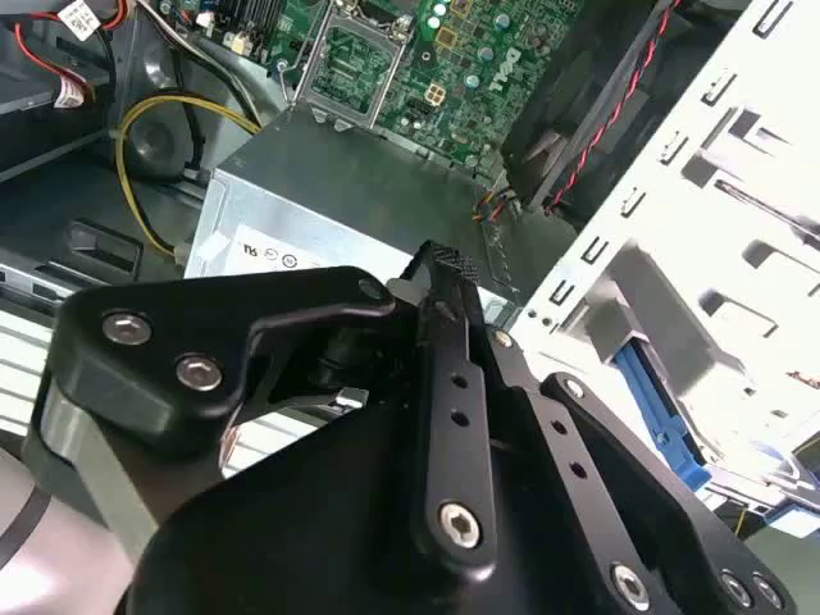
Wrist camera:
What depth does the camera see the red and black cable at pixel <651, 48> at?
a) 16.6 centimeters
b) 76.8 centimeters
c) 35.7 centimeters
a
